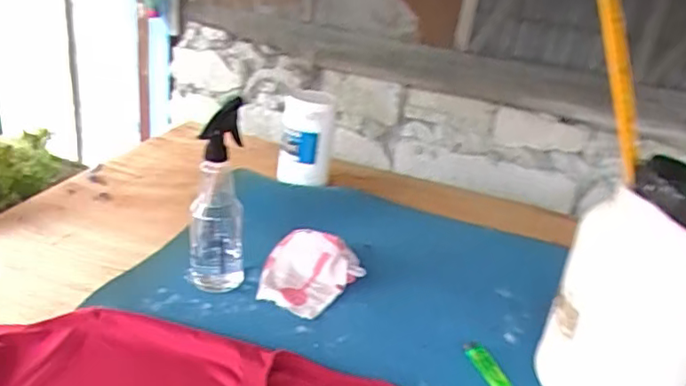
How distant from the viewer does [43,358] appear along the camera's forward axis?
0.648 m

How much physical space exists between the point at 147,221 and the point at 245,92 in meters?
0.629

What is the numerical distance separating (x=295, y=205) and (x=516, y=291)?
1.235ft

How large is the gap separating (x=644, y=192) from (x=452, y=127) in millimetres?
734

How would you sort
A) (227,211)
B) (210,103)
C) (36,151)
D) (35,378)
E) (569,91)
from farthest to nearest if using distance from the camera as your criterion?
1. (210,103)
2. (569,91)
3. (36,151)
4. (227,211)
5. (35,378)

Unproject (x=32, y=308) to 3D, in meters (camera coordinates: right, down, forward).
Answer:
(-0.392, 0.145, 0.750)

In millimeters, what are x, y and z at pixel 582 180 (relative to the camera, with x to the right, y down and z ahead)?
(487, -24, 1207)

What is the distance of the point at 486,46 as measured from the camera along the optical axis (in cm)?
128.8

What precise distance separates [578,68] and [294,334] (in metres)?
0.914

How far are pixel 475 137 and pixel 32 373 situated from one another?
95.9cm

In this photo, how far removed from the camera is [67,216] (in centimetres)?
93.4

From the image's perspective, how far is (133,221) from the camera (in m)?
0.936

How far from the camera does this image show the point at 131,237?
3.006 feet

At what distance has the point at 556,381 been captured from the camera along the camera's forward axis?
653 millimetres

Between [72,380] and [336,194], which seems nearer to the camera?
[72,380]

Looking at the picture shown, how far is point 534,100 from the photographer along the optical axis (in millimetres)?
1306

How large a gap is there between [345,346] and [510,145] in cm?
70.8

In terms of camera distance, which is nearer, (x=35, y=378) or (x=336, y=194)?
(x=35, y=378)

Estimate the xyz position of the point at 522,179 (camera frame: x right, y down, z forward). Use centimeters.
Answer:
(37.9, -2.9, 125.8)

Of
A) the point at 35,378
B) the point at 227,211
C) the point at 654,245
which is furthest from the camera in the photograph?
the point at 227,211

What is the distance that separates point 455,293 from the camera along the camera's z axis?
0.839 meters

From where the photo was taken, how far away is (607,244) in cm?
59.6
